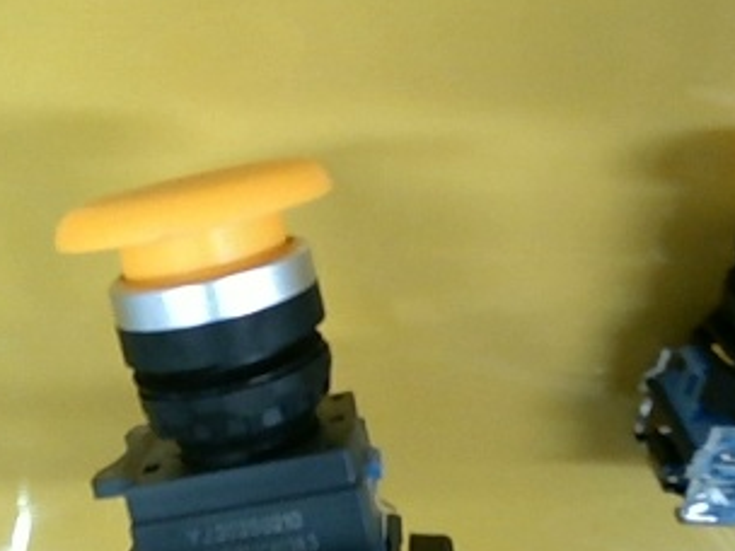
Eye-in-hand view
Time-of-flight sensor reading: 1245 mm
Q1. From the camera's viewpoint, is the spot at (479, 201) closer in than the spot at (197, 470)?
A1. no

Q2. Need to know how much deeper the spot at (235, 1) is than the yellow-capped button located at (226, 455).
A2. Looks like 4cm.

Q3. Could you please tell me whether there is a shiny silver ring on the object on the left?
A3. Yes, it has a shiny silver ring around it.

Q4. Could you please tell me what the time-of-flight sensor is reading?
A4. The time-of-flight sensor is reading 1245 mm.

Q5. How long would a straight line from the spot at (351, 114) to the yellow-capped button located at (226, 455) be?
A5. Best guess: 8cm.

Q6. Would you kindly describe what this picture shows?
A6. A push button with a wide orange-yellow mushroom-shaped cap, a silver collar and a black body sits in front of a yellow surface, with part of a dark object with something blue and shiny at the right edge.

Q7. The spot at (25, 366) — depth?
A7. That's 20cm.

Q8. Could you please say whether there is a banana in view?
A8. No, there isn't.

